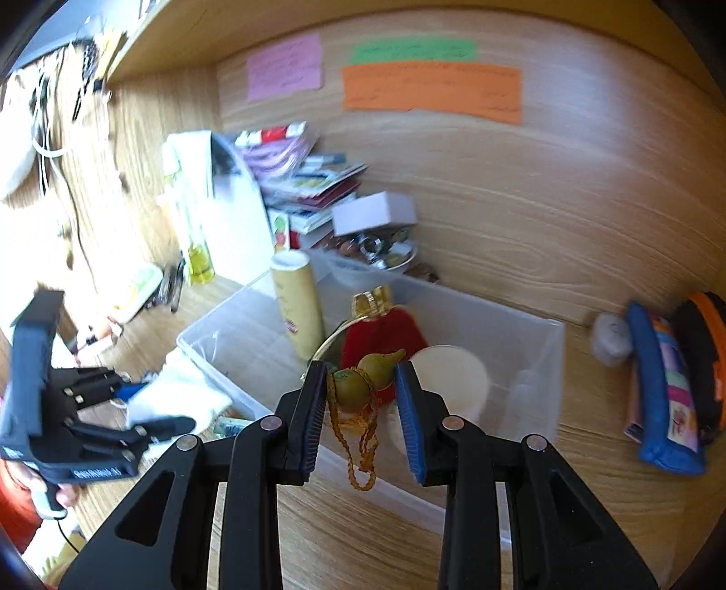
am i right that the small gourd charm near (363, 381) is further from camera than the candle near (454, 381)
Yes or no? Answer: No.
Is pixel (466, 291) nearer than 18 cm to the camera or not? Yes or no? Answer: No.
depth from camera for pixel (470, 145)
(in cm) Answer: I'd estimate 24.7 cm.
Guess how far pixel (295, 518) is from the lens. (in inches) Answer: The camera is 5.8 in from pixel (295, 518).
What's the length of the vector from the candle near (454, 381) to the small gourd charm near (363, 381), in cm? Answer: ~6.9 cm
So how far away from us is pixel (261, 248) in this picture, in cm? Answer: Estimated at 31.3 cm.
